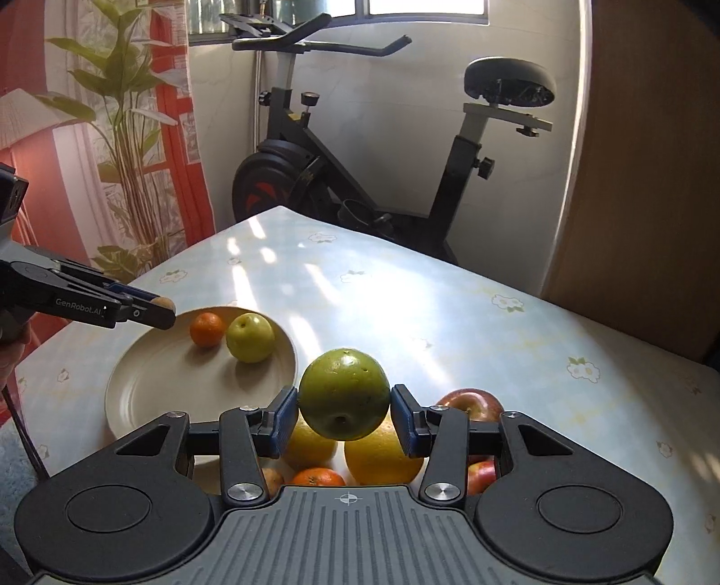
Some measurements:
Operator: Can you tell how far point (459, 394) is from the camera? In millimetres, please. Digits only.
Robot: 235
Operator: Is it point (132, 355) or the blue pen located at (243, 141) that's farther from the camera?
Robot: not visible
